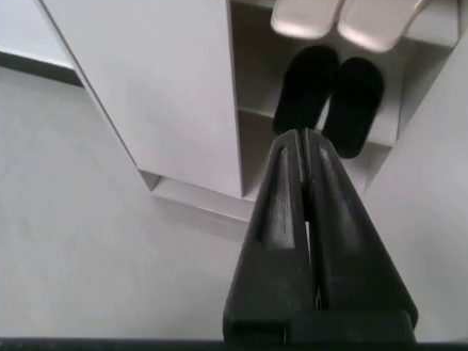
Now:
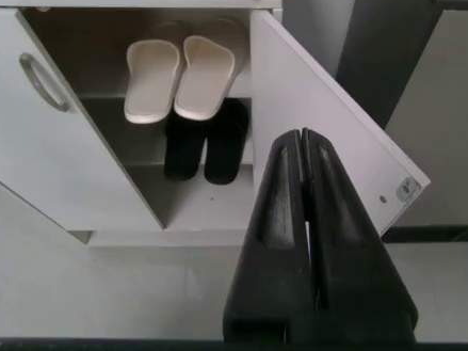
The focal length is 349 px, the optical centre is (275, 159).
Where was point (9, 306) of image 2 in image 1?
[64, 233]
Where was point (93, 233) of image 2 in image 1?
[163, 179]
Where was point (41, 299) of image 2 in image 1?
[96, 235]
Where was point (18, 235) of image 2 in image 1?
[90, 164]
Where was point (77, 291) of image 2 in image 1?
[133, 238]
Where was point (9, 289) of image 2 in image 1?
[68, 216]
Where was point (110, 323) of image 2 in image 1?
[159, 283]
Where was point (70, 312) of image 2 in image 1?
[121, 258]
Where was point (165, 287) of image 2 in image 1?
[226, 262]
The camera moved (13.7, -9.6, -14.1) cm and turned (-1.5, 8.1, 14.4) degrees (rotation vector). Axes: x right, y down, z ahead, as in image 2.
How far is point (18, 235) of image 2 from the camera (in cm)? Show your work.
Same point in image 1: (90, 164)
Lens distortion: small
With the camera's turn undone = (90, 164) rotated by (1.5, -8.1, -14.4) degrees = (29, 211)
Parallax in y = 211 - 235 = -24 px
Pixels from centre = 211 - 159 = 52 px
Depth = (focal length * move down - pixels from centre * move ahead) / parallax = (349 * (-9.6) - 52 * (-14.1)) / (-24) = (-3350.4 - (-733.2)) / (-24) = -2617.2 / (-24) = 109.0 cm
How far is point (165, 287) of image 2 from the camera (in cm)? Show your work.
Same point in image 1: (226, 262)
Lens distortion: small
With the camera's turn undone = (226, 262) rotated by (1.5, -8.1, -14.4) degrees = (202, 270)
Parallax in x = 202 - 165 = 37 px
Pixels from centre = 202 - 275 = -73 px
Depth = (focal length * move right - pixels from centre * move ahead) / parallax = (349 * 13.7 - (-73) * (-14.1)) / 37 = (4781.3 - 1029.3) / 37 = 3752 / 37 = 101.4 cm
